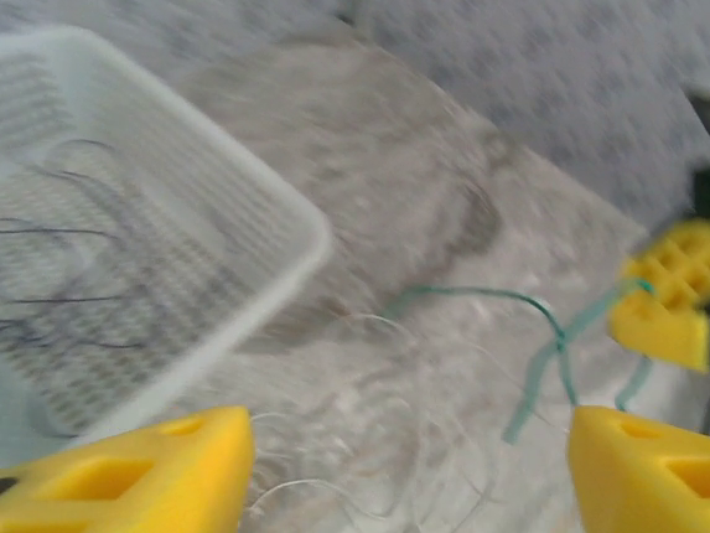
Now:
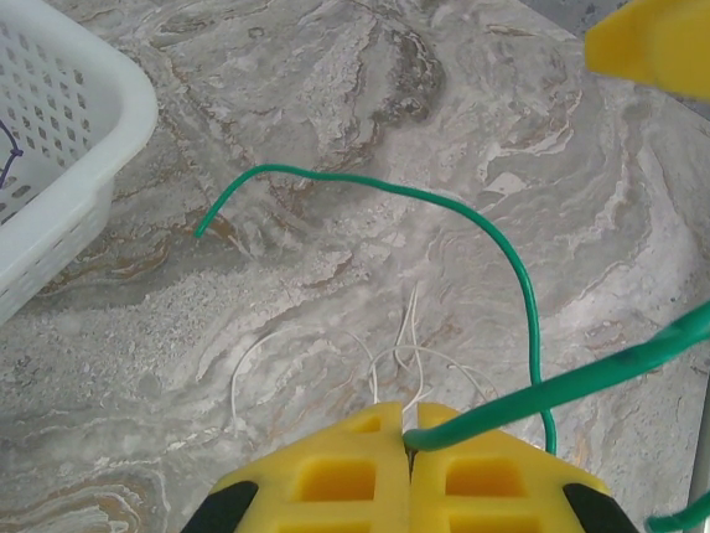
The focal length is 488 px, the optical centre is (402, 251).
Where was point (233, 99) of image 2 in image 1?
[354, 227]
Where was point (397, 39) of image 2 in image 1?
[467, 192]
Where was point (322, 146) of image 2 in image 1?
[411, 266]
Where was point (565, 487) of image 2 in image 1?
on the gripper
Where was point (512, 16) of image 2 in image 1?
[554, 181]
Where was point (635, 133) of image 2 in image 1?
hidden
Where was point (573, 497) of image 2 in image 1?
on the gripper
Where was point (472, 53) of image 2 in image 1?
[521, 207]
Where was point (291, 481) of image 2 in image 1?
on the gripper
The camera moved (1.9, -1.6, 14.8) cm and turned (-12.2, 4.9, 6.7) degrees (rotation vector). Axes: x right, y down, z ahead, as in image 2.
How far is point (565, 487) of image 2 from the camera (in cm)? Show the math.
In image 1: it moves with the camera, so can't triangulate
Estimated depth ≈ 6.2 cm
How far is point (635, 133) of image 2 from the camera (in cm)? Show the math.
In image 1: hidden, so can't triangulate
Estimated depth ≈ 45.7 cm
